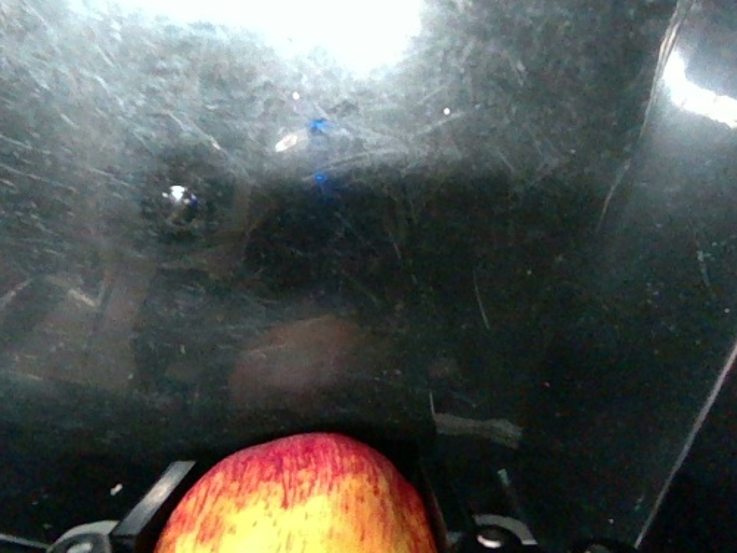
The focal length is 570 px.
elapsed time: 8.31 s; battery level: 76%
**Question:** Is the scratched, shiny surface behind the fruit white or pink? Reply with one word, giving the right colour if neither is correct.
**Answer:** Black

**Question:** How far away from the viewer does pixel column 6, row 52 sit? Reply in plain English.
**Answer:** In camera coordinates, pixel column 6, row 52 has a depth of 12 cm.

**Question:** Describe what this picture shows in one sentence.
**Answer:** A red and yellow apple sits at the bottom edge of the view between dark gripper fingers, in front of a glossy, scratched black surface with bright reflections.

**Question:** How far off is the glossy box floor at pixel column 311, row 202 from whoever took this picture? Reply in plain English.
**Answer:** The camera depth at the glossy box floor at pixel column 311, row 202 is 14 cm.

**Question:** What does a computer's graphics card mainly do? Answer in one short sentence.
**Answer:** It produces the images that are shown on the screen.

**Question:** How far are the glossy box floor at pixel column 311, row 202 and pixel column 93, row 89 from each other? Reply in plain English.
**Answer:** Straight-line distance, the glossy box floor at pixel column 311, row 202 to pixel column 93, row 89: 6 cm.

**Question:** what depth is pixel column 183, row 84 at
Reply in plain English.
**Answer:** Relative to the camera, pixel column 183, row 84 sits at a depth of 13 cm.

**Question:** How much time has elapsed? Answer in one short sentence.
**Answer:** The elapsed time is 8.31 s.

